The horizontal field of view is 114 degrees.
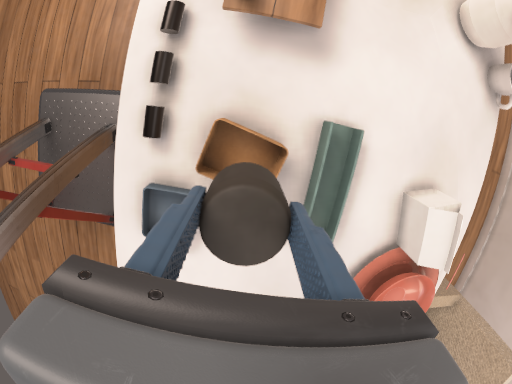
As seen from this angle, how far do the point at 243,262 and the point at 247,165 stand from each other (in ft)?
0.263

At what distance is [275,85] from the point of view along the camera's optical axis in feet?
1.307

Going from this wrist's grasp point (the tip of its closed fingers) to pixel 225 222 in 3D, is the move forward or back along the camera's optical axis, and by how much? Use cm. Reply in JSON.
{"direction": "back", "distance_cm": 3.1}

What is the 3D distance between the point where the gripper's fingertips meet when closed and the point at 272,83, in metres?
0.271

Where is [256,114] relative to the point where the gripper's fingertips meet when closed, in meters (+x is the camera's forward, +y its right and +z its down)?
(0.205, 0.009, -0.141)

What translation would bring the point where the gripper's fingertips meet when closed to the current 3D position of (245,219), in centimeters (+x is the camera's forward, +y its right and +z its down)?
(-3.2, 0.0, 0.6)

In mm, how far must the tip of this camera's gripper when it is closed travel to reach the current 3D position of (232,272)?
335

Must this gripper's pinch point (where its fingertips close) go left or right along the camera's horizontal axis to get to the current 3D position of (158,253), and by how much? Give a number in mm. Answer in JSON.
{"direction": "left", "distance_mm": 34}

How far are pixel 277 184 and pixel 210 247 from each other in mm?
71

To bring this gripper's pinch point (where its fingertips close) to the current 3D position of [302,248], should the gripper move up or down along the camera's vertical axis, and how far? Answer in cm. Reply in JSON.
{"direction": "down", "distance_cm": 2.1}

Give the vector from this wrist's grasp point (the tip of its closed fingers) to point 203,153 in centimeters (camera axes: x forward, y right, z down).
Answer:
(18.6, -7.4, -7.3)

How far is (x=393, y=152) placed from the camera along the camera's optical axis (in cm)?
43.7

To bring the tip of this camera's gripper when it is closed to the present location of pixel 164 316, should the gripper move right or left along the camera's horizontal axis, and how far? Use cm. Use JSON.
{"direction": "left", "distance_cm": 1.6}

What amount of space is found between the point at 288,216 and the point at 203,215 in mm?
59

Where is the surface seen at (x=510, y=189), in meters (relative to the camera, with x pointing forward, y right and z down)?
(1.132, 1.716, -0.017)

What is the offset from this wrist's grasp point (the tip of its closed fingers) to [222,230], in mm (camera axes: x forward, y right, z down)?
(-29, -16, 14)

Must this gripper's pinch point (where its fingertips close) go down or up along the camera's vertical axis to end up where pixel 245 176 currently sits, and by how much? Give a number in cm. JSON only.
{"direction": "up", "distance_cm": 2.4}

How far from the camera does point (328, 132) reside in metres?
0.382

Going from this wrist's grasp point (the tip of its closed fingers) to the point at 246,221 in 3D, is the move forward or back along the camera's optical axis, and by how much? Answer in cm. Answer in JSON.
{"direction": "back", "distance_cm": 3.1}

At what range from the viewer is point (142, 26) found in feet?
1.164
